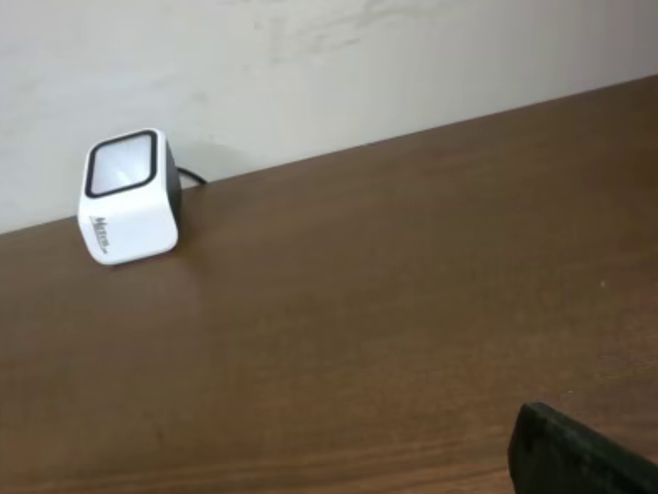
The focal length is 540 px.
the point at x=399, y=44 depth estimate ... 22.7 inches
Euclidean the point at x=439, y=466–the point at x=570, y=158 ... 13.2 inches
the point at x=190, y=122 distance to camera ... 23.3 inches
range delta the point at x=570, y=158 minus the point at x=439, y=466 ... 9.1 inches
